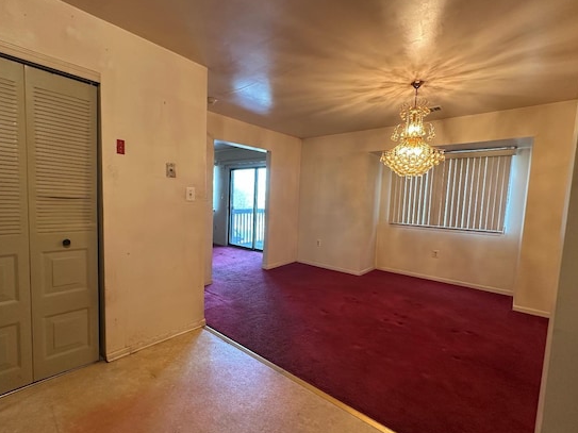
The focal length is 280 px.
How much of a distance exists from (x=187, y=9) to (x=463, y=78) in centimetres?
226

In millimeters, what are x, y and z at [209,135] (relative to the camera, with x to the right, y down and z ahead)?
(-1050, -1047, 3675)

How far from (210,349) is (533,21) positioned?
9.96 feet

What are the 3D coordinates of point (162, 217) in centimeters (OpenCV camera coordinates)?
(-101, 1, 219)

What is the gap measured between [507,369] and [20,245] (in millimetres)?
3393

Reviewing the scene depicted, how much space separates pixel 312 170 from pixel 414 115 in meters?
2.44

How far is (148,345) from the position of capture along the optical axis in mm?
2154

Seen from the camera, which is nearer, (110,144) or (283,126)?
(110,144)

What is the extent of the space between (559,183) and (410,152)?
1.72 meters

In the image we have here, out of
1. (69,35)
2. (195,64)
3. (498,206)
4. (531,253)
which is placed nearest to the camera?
(69,35)

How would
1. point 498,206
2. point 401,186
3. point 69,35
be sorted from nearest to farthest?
point 69,35
point 498,206
point 401,186

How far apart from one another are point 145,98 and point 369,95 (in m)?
2.12

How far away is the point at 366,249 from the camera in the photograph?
15.6 ft

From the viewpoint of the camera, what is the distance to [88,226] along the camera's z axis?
184 cm

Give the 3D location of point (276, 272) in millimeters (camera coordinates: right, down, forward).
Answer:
(-222, 922, 4583)

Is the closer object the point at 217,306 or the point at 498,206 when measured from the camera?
the point at 217,306

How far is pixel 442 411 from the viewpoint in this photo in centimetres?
170

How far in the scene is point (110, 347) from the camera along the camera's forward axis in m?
1.93

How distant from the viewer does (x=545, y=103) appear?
3201mm

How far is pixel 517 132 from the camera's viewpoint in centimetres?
338

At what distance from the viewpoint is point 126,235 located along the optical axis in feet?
6.49

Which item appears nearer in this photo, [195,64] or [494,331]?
[195,64]

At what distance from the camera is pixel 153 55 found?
6.74 ft
